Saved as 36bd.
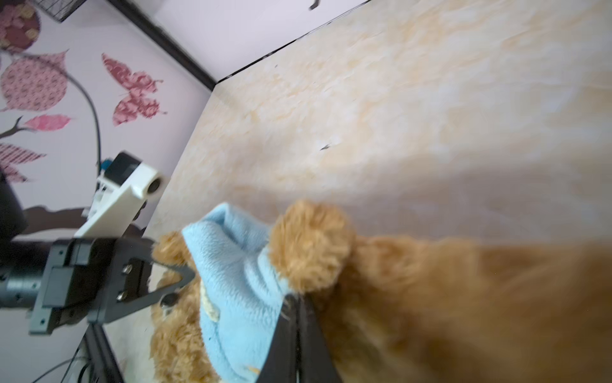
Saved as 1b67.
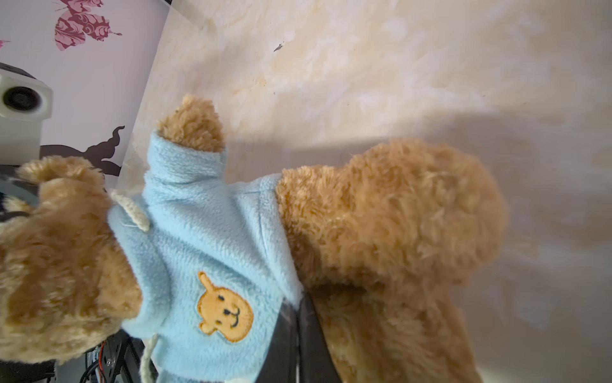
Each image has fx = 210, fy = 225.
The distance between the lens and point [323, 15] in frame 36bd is 48.0cm.
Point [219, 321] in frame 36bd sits 11.5cm from the camera.
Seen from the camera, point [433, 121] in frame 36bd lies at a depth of 22.8cm.
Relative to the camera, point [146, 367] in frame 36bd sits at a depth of 35.0cm.
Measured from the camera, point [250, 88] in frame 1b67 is 28.1cm away.
